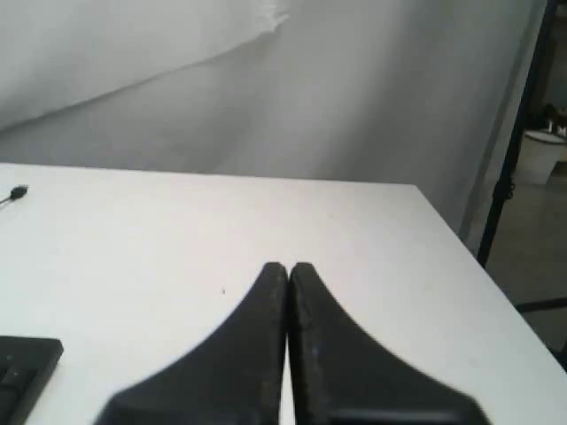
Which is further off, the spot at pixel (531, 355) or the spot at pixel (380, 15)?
the spot at pixel (380, 15)
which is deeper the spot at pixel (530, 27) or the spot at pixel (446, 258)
the spot at pixel (530, 27)
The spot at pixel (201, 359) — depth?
0.068 meters
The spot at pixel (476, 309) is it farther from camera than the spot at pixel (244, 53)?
no
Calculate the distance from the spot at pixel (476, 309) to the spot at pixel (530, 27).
0.678 meters
